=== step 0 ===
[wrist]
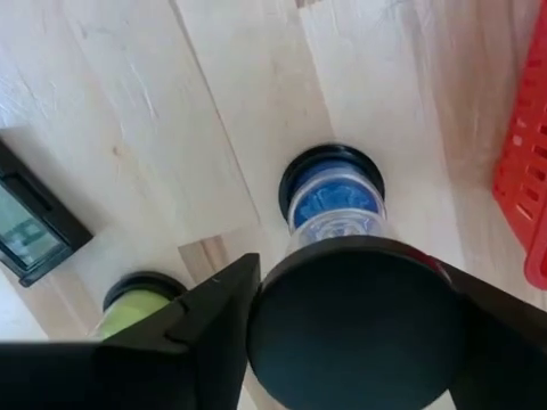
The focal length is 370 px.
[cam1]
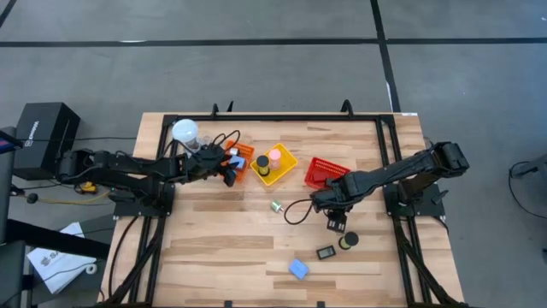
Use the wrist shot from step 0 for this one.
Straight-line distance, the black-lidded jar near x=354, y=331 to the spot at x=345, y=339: 3 mm.
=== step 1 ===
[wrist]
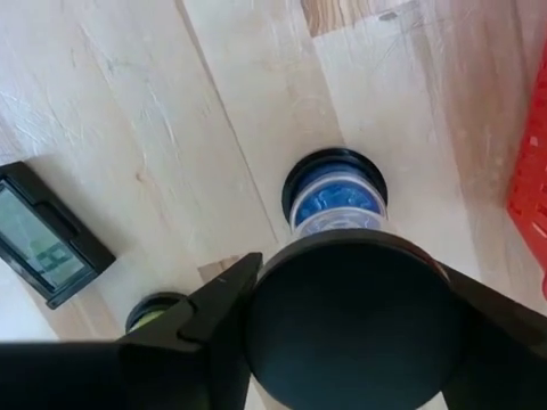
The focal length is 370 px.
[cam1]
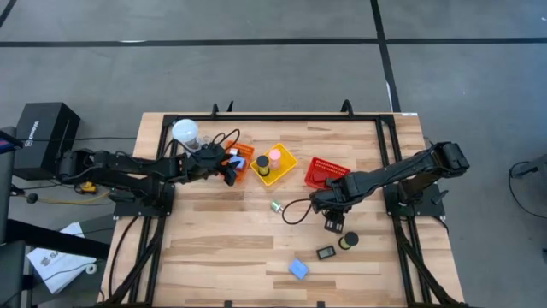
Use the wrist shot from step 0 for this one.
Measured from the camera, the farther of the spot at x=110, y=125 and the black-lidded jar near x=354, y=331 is the spot at x=110, y=125.
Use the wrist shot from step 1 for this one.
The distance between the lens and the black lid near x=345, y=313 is 69 mm.
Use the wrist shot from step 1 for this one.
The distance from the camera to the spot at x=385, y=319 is 68 mm.
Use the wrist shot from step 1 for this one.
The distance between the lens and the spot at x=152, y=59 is 157 mm.
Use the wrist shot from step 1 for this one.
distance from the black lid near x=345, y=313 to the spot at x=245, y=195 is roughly 109 mm
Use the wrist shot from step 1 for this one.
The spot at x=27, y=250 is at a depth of 179 mm.
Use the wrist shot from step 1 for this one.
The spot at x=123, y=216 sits 181 mm from the camera.
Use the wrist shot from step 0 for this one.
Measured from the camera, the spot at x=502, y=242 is 167 mm away.
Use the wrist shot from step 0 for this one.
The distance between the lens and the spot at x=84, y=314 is 201 mm.
